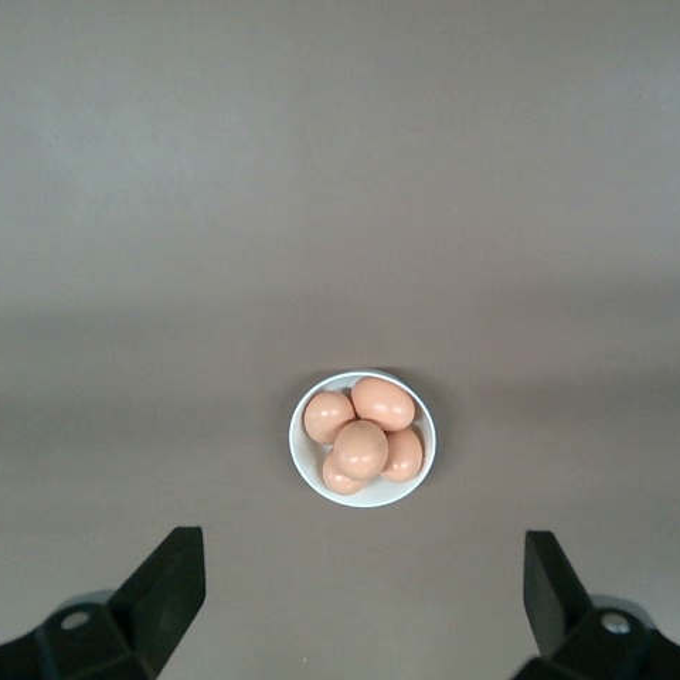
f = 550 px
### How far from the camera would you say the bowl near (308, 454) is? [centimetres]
46.7 centimetres

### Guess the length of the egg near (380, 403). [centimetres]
5.7 centimetres

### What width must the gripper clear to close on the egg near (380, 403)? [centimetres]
3.3 centimetres

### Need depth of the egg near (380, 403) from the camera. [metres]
0.441 metres

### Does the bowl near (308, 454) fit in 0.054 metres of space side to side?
no

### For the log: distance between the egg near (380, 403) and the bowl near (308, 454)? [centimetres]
8.3 centimetres

